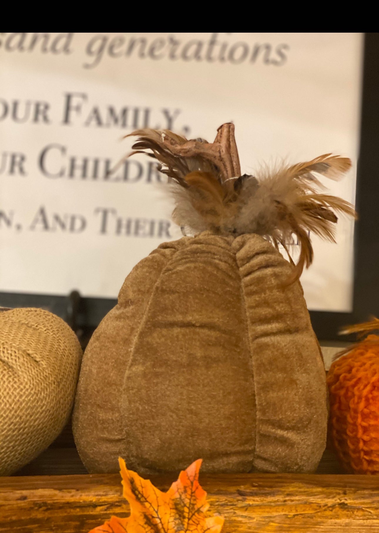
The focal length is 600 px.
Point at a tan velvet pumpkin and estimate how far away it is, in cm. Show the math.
Location: (204, 356)
Endpoints: (185, 466), (230, 125)
Size in pixels = sqrt((230 - 185)^2 + (466 - 125)^2) = 344 px
Physical size ≈ 20.5 cm
Depth = focal length * physical size / size in pixels = 600 * 20.5 / 344 = 35.8 cm
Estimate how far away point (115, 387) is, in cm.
35.9
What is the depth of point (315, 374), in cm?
36.4
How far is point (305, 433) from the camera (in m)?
0.36
